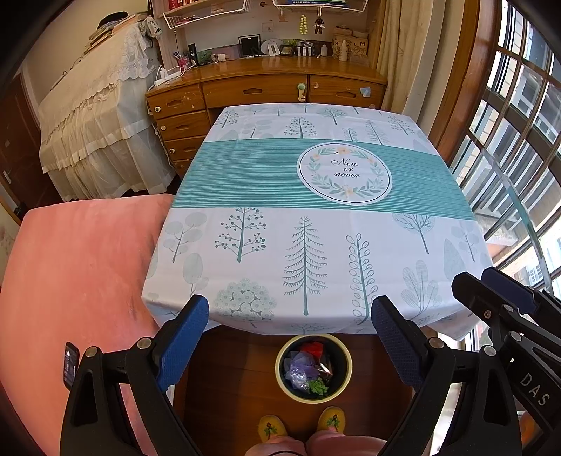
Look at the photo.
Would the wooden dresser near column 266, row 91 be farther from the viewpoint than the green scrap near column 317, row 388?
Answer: yes
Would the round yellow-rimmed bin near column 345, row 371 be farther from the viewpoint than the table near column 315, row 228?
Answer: yes
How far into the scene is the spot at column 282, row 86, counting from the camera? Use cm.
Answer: approximately 78.4 cm
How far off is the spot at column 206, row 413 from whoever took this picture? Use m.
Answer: approximately 0.648 m
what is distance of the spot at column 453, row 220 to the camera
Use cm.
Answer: approximately 35.9 cm
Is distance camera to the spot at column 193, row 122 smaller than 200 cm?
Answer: yes
